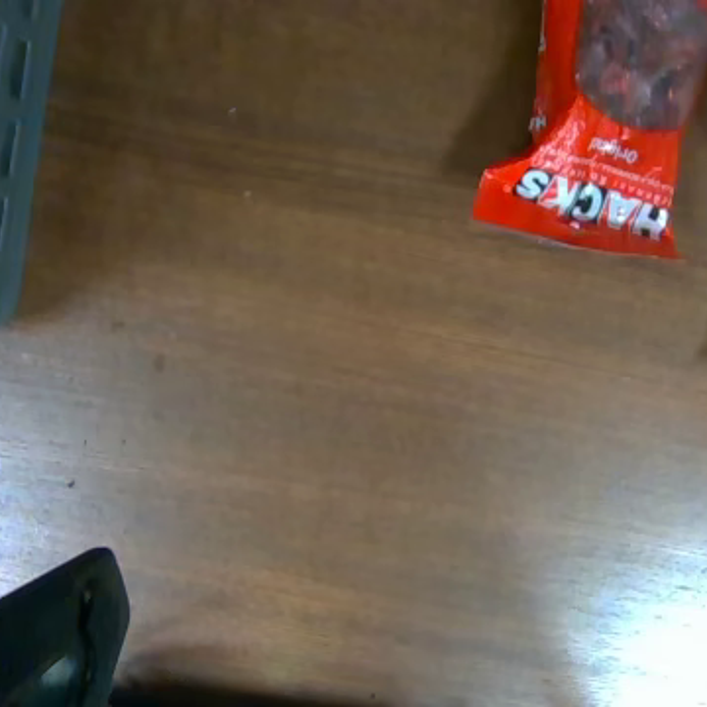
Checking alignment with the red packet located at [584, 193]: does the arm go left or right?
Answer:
right
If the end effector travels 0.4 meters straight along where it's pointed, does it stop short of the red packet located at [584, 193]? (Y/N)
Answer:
N
